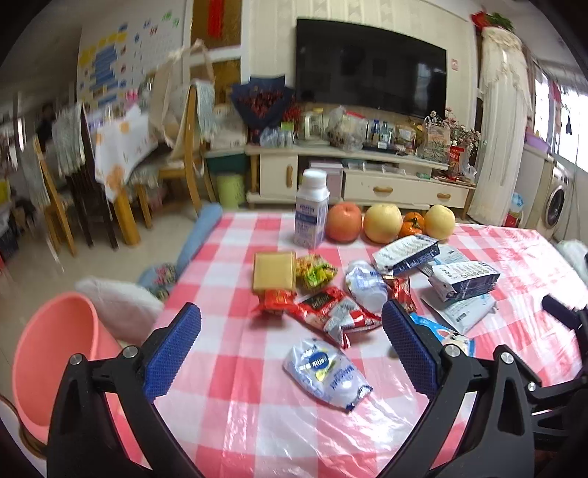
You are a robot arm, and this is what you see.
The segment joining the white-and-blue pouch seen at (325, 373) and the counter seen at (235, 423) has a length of 0.105 m.
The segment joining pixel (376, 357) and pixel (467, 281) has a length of 0.172 m.
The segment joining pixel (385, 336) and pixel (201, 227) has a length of 0.391 m.
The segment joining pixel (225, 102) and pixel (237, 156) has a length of 0.492 m.
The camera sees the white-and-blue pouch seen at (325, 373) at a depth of 0.199 m.
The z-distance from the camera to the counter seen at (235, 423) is 0.159 m.
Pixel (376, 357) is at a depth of 0.226 m.
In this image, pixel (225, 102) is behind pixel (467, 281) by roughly 1.170 m.
